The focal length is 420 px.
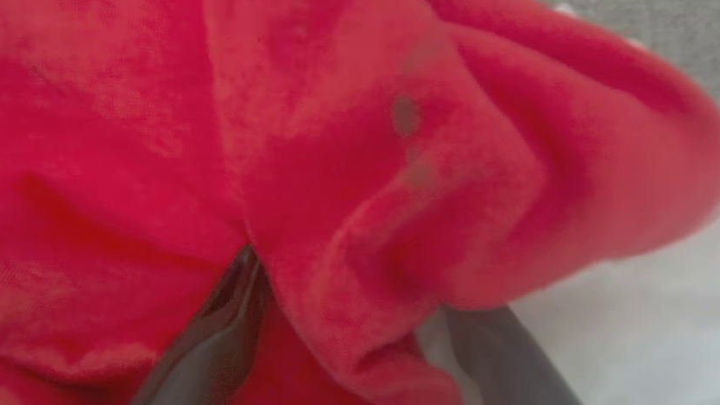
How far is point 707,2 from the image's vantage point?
0.272ft

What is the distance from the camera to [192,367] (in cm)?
7.0

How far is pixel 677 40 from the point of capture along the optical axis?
0.275ft

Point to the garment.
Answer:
[83,141]

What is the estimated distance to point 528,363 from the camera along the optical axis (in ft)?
0.22
